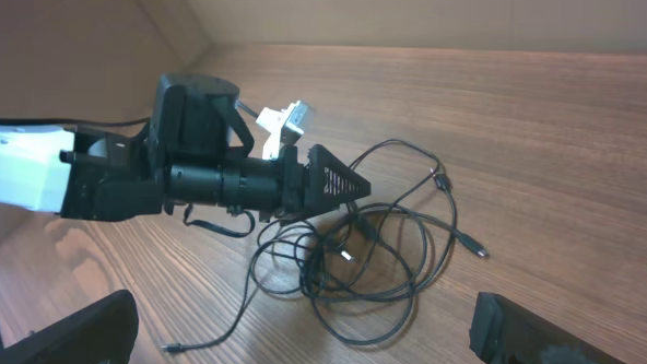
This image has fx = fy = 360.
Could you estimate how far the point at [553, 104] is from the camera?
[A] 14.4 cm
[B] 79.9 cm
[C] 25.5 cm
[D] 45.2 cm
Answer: D
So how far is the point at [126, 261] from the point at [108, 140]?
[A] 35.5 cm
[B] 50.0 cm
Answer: A
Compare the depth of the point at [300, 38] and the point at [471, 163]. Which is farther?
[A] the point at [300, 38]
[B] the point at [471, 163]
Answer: A
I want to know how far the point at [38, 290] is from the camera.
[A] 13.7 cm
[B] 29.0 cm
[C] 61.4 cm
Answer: C
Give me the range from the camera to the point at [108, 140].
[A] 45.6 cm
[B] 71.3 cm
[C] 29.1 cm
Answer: C
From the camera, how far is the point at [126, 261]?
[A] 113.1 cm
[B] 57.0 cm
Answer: B
